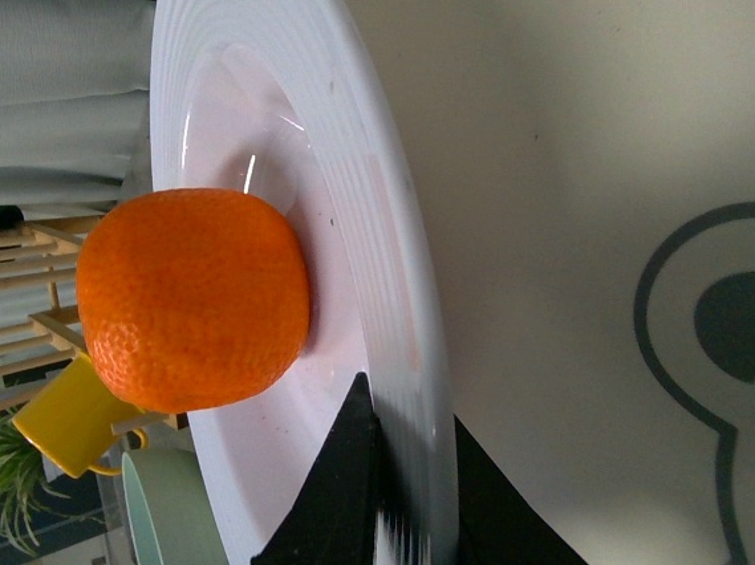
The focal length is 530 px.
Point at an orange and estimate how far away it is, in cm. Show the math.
Position in the image: (191, 279)
Opposite edges: (81, 316), (306, 279)
Span in pixels = sqrt((306 - 81)^2 + (316 - 279)^2) = 228 px
Real span ≈ 6.2 cm
Distance from the camera = focal length * real span / span in pixels = 530 * 6.2 / 228 = 14.4 cm
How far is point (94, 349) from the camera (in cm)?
14.1
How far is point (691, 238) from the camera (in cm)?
7.2
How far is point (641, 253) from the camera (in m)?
0.08
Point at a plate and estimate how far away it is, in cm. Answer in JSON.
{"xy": [271, 110], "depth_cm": 15.7}
